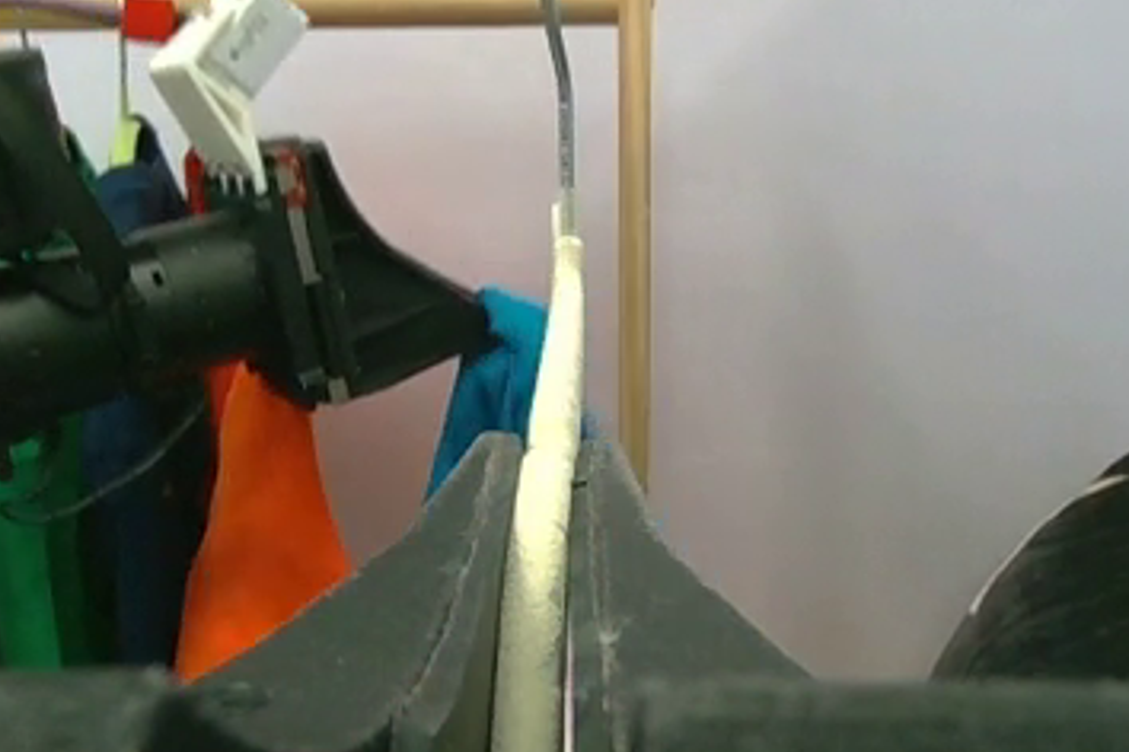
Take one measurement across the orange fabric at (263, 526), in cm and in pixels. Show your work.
Physical span ≈ 5.2 cm
Edges: (208, 520), (338, 535)
Span in pixels = sqrt((338 - 208)^2 + (535 - 520)^2) = 131 px
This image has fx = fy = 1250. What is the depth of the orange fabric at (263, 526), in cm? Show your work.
Distance = focal length * physical span / span in pixels = 1250 * 5.2 / 131 = 49.6 cm
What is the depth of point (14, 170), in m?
0.39
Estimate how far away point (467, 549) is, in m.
0.10
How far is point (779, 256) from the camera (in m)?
0.84
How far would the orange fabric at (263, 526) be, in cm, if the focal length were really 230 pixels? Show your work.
Distance = focal length * physical span / span in pixels = 230 * 5.2 / 131 = 9.1 cm
